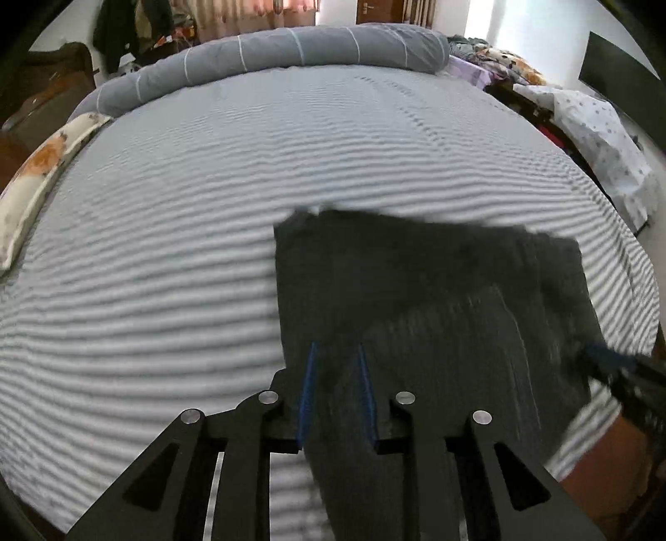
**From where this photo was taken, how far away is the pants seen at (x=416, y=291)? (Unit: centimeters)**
Approximately 17.4cm

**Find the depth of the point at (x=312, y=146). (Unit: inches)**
Approximately 11.6in

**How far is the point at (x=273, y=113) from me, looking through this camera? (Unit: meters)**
Approximately 0.358m

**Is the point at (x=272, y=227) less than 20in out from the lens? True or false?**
True

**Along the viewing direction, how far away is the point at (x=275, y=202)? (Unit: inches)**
Approximately 9.2in

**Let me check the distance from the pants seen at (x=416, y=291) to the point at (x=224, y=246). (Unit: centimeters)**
Approximately 15.7cm

